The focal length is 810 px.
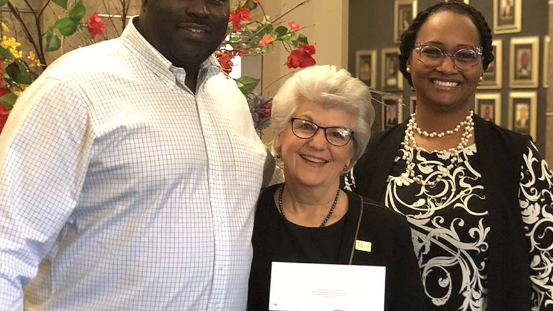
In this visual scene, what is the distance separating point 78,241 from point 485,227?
102 cm

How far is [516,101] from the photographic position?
6.09 meters

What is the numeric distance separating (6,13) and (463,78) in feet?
8.08

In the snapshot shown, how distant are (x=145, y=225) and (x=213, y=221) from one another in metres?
0.16

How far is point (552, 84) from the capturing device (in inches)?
207

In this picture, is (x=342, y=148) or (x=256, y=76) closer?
(x=342, y=148)

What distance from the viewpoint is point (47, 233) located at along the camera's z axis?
1617 millimetres

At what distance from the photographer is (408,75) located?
2310 mm

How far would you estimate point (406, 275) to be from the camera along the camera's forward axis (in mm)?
1957

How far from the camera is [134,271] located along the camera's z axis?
169 centimetres

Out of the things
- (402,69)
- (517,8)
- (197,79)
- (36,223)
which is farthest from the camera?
(517,8)

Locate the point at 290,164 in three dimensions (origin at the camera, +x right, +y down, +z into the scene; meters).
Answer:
(0.03, 0.02, 1.99)

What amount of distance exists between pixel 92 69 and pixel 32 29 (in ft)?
8.54

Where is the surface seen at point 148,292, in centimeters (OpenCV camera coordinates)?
(-27, 29, 170)

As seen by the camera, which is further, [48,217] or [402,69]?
[402,69]

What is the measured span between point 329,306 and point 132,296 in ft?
1.43

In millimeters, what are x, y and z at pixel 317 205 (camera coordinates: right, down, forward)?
(103, 124, 2010)

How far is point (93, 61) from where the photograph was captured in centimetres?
174

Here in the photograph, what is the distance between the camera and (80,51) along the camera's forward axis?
1780 millimetres

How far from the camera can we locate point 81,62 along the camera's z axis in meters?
1.72

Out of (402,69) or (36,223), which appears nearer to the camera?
(36,223)

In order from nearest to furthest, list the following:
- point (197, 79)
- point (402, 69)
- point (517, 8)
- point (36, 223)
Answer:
point (36, 223)
point (197, 79)
point (402, 69)
point (517, 8)

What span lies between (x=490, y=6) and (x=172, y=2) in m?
4.96
